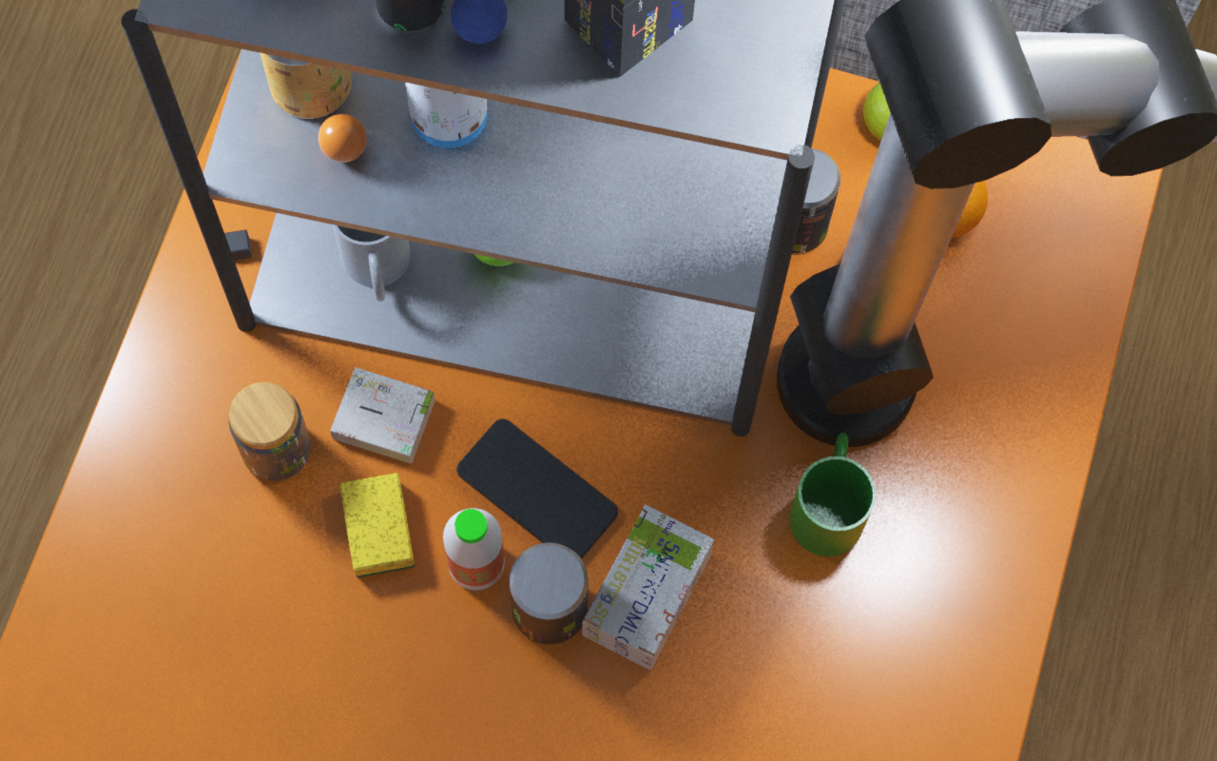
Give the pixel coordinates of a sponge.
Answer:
(376,525)

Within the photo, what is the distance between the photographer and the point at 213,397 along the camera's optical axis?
2265 millimetres

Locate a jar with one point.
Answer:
(269, 431)

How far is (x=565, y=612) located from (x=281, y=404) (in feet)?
1.113

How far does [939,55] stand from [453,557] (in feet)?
2.429

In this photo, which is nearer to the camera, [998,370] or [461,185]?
[461,185]

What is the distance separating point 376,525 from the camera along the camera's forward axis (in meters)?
2.191

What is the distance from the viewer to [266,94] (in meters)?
2.025

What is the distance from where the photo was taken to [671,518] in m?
2.167

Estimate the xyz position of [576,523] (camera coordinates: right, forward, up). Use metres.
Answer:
(-0.032, 2.218, -0.142)

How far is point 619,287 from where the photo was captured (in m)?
2.301

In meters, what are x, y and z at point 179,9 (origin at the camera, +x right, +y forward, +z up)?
(-0.327, 1.704, 0.282)

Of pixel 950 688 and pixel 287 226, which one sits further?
pixel 287 226

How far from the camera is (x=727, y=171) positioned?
200.7 cm

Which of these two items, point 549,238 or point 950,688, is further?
point 950,688

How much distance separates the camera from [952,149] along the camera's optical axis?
163.2cm

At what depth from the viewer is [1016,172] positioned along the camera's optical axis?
2366 mm

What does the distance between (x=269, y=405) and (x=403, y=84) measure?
0.344 m

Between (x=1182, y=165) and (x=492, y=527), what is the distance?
1.677 m
